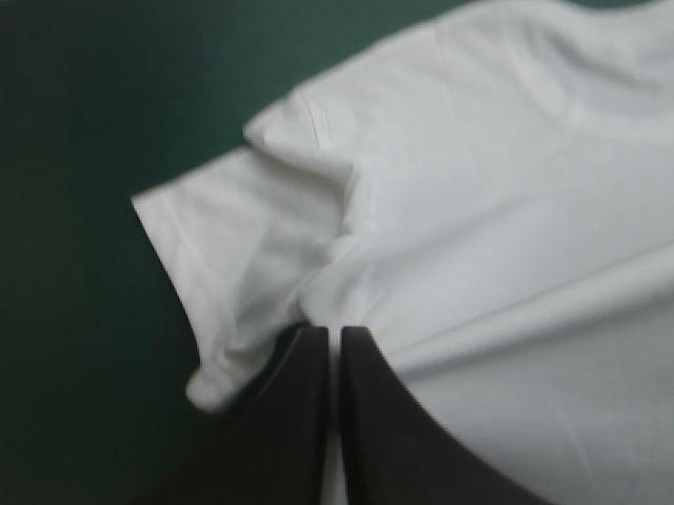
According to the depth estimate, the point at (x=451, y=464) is 0.07 meters from the camera.
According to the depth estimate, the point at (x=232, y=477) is 0.06 meters from the camera.
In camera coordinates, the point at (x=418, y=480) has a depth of 0.06 meters.
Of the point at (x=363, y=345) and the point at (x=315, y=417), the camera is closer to the point at (x=315, y=417).
